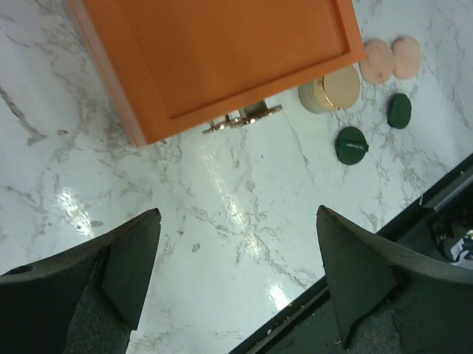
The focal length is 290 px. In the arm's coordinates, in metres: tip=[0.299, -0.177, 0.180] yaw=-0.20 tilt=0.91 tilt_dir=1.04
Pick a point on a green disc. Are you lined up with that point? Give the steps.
Green disc: pixel (350, 143)
Where the gripper would land if lowered straight down: (178, 189)
Gap right in the image ~ 0.226 m
Gap up in the image ~ 0.055 m
Image right, in the arm's axes = (cos(yaw), sin(yaw)) = (cos(-0.20), sin(-0.20)) = (0.980, -0.199)
Image up, in the arm's axes = (-sin(yaw), cos(yaw)) = (0.199, 0.980)
Move = gap right * image right + gap up * image up = 0.226 * (0.980, -0.199) + 0.055 * (0.199, 0.980) = (0.232, 0.009) m
Target = tip + move = (0.299, -0.177) + (0.232, 0.009) = (0.531, -0.168) m
Length of the move = sqrt(0.232**2 + 0.009**2) = 0.232 m
Lined up (within 0.02 m)? 0.232 >= 0.02, so no
